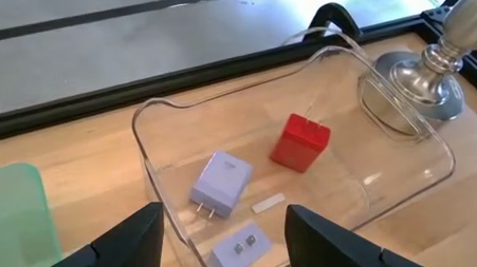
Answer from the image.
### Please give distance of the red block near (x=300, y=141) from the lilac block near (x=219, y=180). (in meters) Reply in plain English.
roughly 0.094 m

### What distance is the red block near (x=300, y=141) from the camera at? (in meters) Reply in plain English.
Its depth is about 0.353 m.

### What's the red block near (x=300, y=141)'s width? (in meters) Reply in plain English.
0.044 m

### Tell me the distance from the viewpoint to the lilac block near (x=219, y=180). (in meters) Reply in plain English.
Maybe 0.341 m.

